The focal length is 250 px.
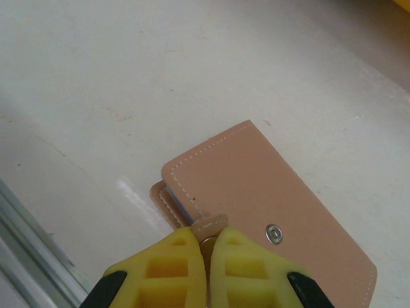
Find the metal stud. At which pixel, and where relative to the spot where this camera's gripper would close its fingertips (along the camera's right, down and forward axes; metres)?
(275, 234), offset (0.030, 0.002, 0.017)

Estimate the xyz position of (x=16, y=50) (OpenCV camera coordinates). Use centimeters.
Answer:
(-15.5, -8.6, 20.6)

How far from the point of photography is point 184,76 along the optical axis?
0.569 feet

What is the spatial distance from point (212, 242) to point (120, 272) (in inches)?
1.17

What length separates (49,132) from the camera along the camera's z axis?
7.66 inches

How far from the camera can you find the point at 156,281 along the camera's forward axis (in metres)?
0.060

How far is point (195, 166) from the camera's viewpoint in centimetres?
11.1

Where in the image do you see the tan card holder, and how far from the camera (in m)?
(256,186), 0.119 m

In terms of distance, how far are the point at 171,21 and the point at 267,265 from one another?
171mm

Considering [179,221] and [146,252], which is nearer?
[146,252]

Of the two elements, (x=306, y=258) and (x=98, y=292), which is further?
(x=306, y=258)

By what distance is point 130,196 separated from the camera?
0.177 meters

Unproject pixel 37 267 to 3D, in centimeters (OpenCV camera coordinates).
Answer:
(-12.6, 8.6, 18.9)

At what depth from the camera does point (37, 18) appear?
20.3 centimetres

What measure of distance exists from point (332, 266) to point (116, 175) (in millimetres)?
142

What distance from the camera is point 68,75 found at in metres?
0.194

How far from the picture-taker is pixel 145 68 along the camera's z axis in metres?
0.180

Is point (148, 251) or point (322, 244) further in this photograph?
point (322, 244)

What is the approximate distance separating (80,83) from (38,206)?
0.100 m
